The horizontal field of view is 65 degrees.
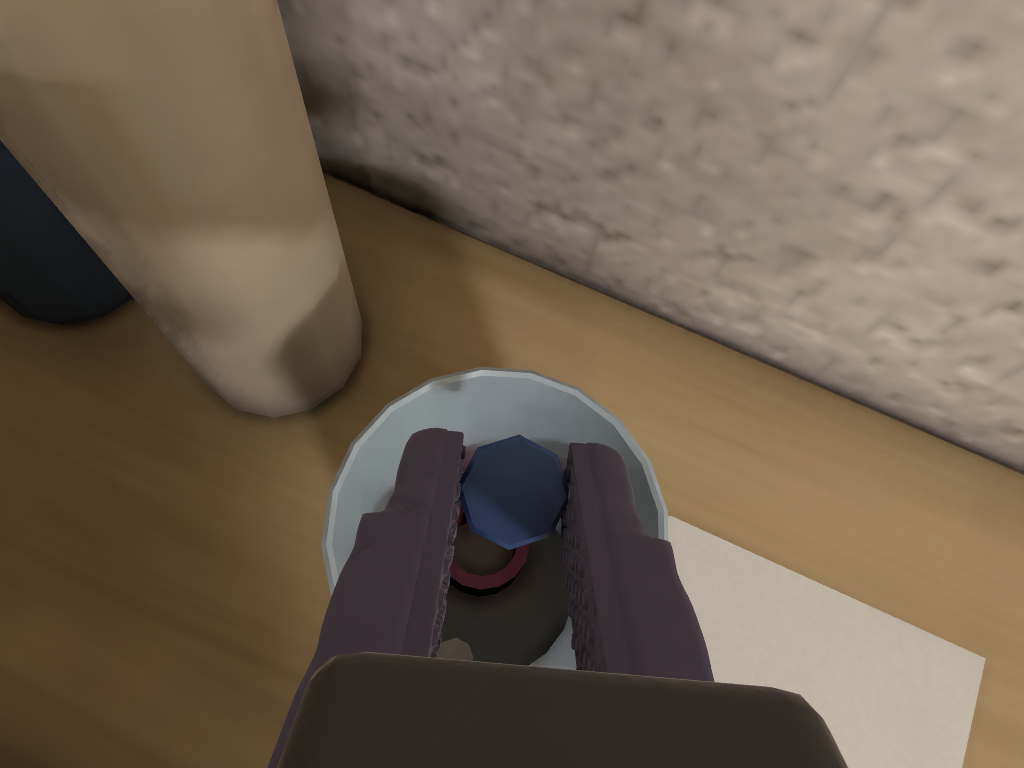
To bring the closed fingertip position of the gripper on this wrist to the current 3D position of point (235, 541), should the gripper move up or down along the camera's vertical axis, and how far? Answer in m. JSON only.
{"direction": "down", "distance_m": 0.054}

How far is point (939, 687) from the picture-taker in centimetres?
36.6

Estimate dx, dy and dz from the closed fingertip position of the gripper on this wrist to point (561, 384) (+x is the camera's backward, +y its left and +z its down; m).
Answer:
(-0.088, -0.016, -0.018)

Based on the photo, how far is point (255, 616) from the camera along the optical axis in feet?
1.177

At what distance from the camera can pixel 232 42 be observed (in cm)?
19.1

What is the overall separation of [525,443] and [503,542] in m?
0.019

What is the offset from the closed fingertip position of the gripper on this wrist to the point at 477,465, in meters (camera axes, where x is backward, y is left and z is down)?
(0.015, 0.007, -0.003)

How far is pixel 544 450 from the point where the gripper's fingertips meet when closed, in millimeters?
16

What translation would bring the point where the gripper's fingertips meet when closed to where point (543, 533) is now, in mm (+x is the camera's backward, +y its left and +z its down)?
(16, -6, 10)

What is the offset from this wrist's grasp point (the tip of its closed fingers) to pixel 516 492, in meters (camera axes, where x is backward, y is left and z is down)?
(0.015, -0.001, 0.002)

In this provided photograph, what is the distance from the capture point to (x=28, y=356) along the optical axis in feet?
1.292

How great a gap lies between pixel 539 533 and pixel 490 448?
19 millimetres

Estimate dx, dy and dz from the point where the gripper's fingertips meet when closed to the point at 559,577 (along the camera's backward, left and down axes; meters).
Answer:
(-0.203, -0.022, 0.071)

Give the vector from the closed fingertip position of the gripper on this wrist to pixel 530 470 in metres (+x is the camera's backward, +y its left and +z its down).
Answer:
(0.015, -0.003, -0.002)

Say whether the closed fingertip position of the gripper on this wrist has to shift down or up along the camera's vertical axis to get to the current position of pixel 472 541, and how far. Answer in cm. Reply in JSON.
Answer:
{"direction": "down", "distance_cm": 5.5}

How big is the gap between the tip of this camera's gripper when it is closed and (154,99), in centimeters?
11.9

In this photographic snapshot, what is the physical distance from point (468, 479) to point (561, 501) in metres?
0.018

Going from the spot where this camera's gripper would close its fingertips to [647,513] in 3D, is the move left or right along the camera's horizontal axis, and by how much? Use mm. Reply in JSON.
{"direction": "right", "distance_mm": 43}

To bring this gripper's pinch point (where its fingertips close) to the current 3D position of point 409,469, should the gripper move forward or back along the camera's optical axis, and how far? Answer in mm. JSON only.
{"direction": "back", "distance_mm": 22}

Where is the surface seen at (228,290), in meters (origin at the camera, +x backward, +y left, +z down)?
(-0.270, 0.096, -0.032)
